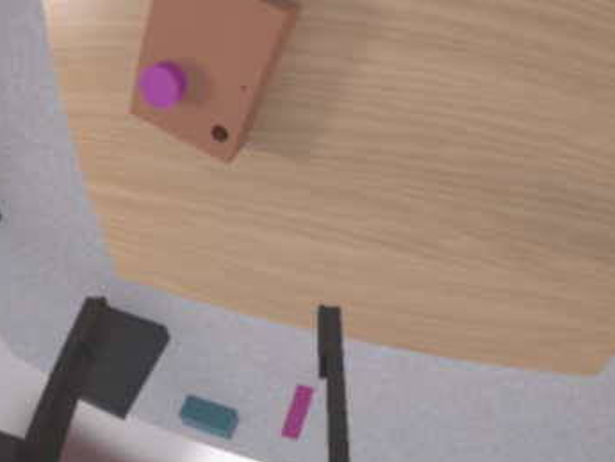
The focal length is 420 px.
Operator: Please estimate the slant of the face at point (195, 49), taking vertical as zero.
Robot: Approx. 90 degrees
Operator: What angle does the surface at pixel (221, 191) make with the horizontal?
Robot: Approx. 0 degrees
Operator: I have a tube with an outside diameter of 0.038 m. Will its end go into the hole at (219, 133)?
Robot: No
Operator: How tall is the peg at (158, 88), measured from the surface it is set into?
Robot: Approx. 0.017 m
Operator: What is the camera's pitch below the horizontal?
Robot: Approx. 48 degrees
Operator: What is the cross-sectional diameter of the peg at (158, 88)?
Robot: Approx. 0.042 m
